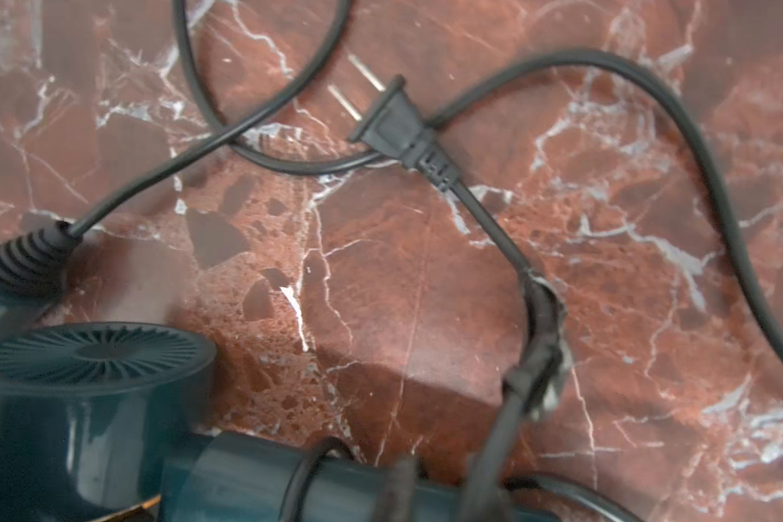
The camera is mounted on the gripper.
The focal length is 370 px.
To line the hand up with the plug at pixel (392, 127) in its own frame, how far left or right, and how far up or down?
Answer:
Left: 1.8 centimetres, up: 6.9 centimetres.
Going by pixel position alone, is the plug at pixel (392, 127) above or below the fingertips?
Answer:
Above.
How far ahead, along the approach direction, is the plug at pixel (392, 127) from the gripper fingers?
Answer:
8.0 centimetres.
